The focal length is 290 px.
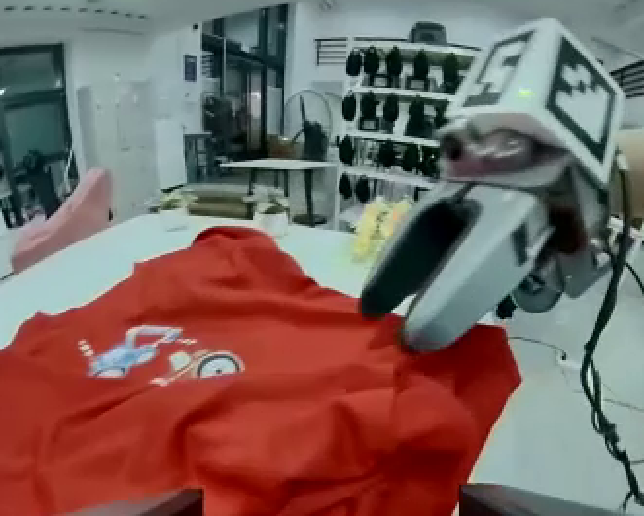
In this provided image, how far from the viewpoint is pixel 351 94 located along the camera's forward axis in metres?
2.76

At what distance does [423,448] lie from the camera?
143 millimetres

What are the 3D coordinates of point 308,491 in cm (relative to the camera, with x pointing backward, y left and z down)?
(-12.5, 0.9, 12.4)

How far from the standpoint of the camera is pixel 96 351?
239mm

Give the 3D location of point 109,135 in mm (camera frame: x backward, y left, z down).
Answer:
(-3369, 2637, -1694)

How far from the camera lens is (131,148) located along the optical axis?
12.185 ft

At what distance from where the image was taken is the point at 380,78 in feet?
8.88

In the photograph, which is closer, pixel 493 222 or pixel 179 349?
pixel 493 222

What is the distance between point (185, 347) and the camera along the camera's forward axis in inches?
9.63

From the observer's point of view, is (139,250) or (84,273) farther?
(139,250)

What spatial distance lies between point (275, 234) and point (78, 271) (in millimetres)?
351

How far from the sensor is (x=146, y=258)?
471 millimetres

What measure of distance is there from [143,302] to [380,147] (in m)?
2.94

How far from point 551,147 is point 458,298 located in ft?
0.31

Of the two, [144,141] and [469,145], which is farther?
[144,141]

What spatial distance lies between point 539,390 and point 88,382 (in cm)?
169.2

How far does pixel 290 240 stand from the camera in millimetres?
536

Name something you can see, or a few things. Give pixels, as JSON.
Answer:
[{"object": "cloth", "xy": [248, 409]}]
